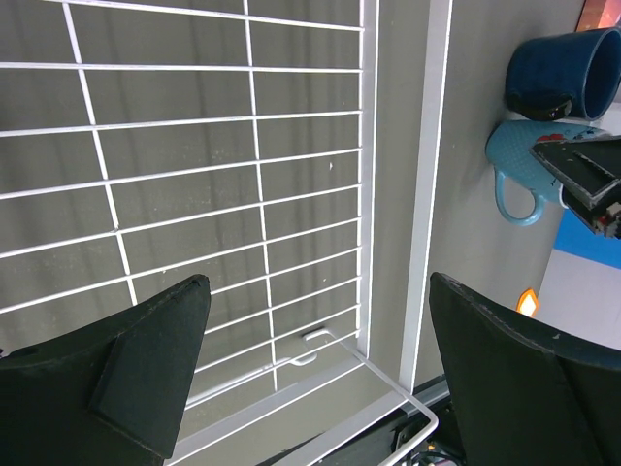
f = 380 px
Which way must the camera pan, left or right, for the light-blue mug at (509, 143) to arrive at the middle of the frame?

right

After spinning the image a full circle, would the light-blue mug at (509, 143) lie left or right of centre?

right

